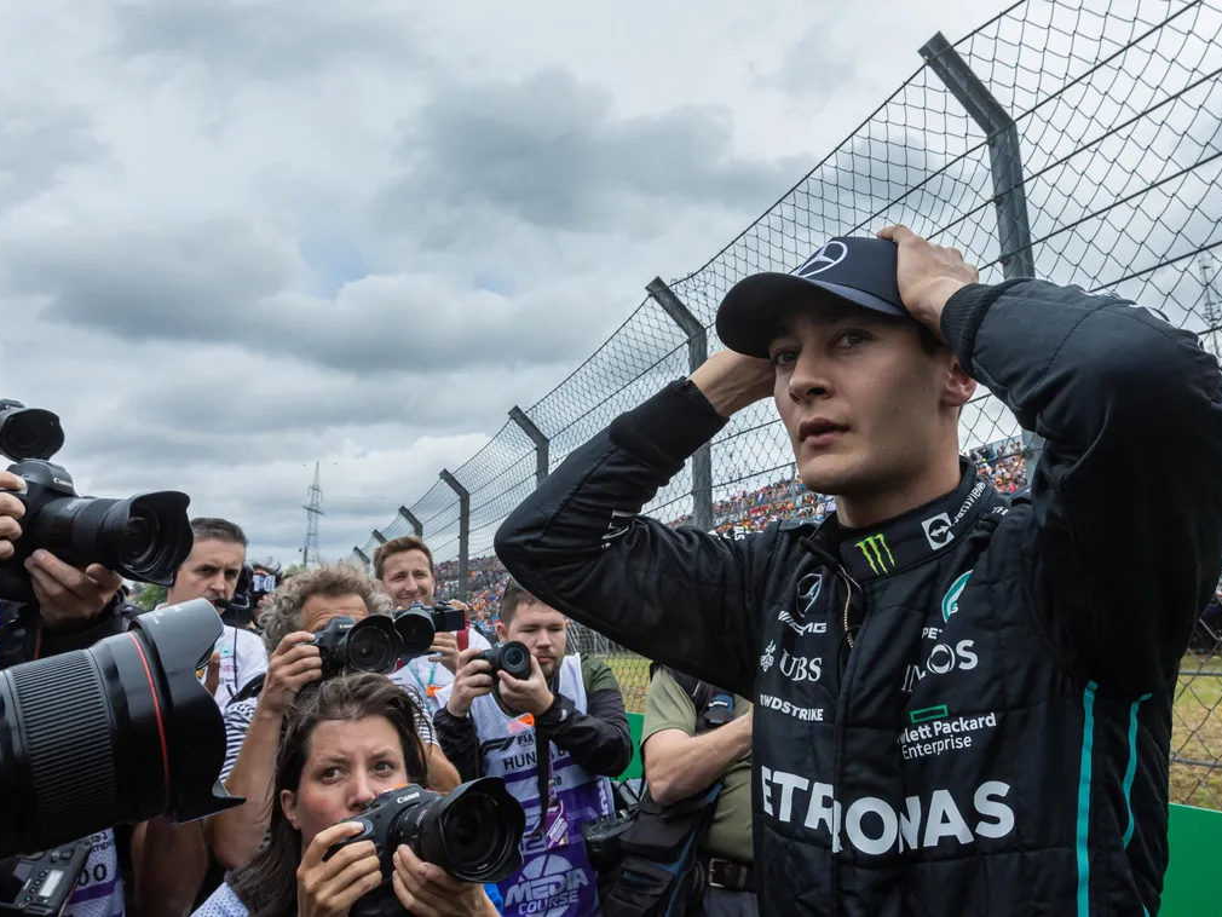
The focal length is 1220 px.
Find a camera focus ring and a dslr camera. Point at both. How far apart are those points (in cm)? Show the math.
Camera focus ring: pixel (67, 739), depth ~ 66.5 cm
Dslr camera: pixel (75, 517), depth ~ 114.9 cm
Offset in the image plane ~ 19.1 cm
Depth offset = 114.9 - 66.5 = 48.4 cm
Total distance = sqrt(offset in the image plane**2 + depth offset**2) = sqrt(19.1**2 + 48.4**2) = 52.0 cm
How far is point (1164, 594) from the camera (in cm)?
75.5
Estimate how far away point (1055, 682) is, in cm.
77.9
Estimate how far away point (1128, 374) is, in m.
0.722
